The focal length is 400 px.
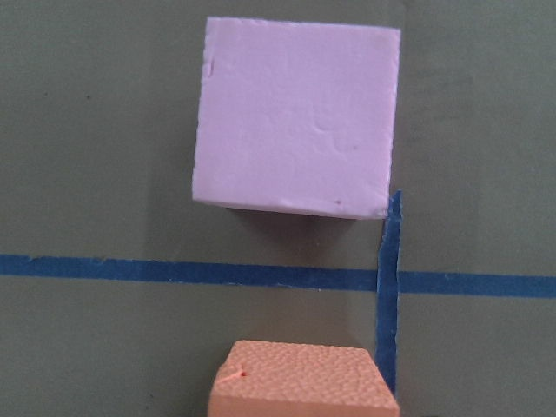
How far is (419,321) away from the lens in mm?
181

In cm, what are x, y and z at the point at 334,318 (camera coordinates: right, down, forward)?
(2.5, 4.9, 18.3)

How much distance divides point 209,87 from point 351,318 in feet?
0.38

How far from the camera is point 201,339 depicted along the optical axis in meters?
0.18

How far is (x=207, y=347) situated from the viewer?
18.4 cm

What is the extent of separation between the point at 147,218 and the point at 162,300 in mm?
38

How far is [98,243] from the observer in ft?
0.61

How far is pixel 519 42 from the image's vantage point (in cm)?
18.3

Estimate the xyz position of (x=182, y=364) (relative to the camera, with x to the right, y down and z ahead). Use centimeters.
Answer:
(-4.4, 7.0, 18.4)

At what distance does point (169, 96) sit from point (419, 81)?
11.5 cm

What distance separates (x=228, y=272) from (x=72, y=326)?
0.08 meters

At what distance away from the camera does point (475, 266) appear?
0.18m

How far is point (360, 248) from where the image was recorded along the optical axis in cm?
18.3

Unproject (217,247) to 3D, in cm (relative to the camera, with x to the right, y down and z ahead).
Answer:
(-2.8, 1.7, 18.6)

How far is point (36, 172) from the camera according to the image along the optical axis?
0.622 ft

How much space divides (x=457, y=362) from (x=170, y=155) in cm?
16.0

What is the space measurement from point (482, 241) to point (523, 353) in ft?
0.17

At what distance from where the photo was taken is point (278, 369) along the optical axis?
15.0cm
